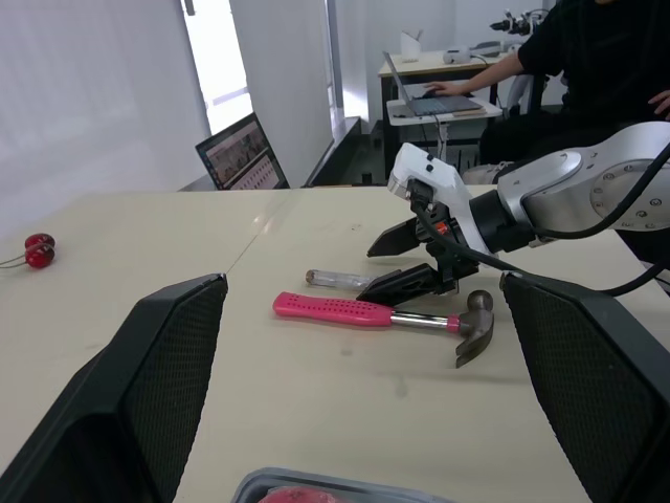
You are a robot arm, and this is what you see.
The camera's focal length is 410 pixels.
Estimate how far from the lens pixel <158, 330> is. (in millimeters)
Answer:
68
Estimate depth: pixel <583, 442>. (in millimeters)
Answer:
69
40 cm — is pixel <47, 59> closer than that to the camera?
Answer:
No.
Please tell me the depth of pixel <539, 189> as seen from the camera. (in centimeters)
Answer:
29.0
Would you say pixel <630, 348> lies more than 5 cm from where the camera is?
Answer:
Yes.
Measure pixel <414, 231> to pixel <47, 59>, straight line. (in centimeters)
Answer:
76.3
